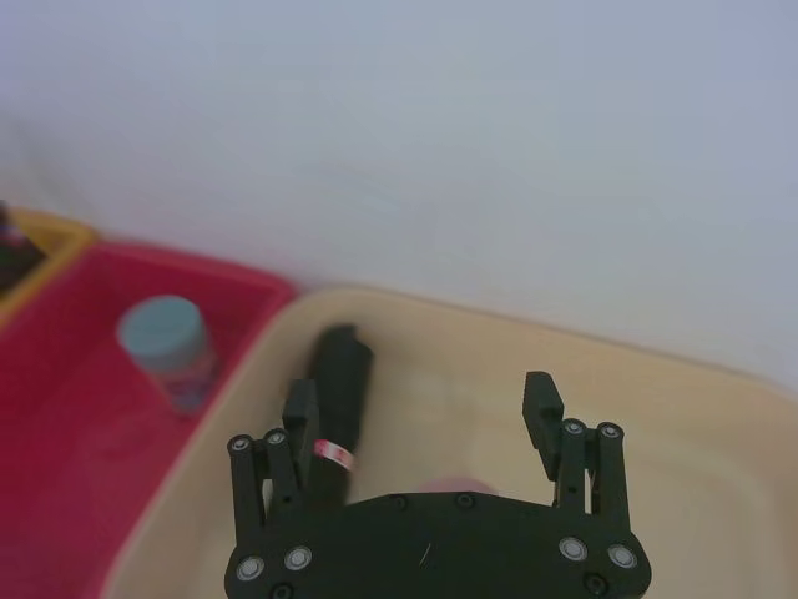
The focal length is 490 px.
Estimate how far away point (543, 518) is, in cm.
10.8
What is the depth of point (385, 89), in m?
0.25
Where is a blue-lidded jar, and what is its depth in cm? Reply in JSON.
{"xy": [162, 331], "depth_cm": 31.1}
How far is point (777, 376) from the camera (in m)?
0.29
